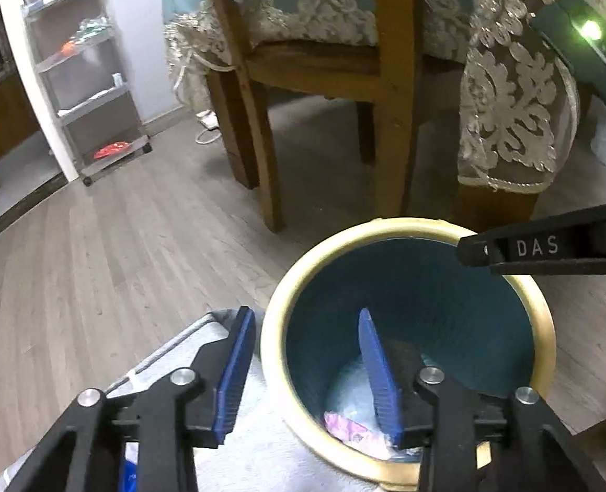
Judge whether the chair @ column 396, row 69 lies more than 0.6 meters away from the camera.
no
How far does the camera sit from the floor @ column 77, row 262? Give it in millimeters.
Around 788 millimeters.
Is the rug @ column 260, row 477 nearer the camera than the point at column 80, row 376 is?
yes
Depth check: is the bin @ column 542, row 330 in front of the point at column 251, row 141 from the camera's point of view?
yes
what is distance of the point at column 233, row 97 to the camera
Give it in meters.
Around 0.706 meters.
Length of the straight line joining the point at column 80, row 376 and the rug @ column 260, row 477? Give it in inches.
It comes to 21.8 inches.
